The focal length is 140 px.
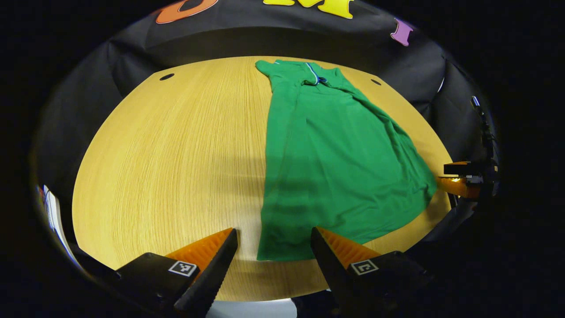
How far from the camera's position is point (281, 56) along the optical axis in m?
0.392

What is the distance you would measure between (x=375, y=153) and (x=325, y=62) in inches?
19.41

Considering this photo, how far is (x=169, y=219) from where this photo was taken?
10.9 centimetres

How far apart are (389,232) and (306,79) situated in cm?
35.6

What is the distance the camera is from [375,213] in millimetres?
142

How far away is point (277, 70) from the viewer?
293 millimetres

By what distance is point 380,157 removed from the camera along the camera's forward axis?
7.45 inches

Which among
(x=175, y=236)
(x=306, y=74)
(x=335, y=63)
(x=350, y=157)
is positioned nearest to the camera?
(x=175, y=236)

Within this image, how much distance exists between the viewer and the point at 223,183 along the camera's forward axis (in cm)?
14.3

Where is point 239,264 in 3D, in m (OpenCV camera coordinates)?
(-0.043, 0.116, 0.099)

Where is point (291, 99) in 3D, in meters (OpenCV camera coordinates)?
(0.017, -0.120, 0.223)

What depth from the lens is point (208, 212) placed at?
4.87 inches

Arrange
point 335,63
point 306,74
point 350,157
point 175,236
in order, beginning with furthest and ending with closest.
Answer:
point 335,63 > point 306,74 > point 350,157 > point 175,236

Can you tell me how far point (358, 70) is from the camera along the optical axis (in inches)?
17.36

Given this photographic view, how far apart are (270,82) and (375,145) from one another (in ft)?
0.826

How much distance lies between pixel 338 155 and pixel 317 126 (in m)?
0.057

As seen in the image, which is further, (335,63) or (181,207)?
(335,63)

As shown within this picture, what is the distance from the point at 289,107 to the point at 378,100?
0.297 meters

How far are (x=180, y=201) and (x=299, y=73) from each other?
0.378 meters

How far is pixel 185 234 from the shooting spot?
0.344 feet

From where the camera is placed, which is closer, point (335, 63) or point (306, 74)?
point (306, 74)

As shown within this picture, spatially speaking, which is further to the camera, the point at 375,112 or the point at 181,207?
the point at 375,112

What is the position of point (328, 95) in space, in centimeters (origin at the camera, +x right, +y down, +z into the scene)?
(9.5, -15.2, 25.1)
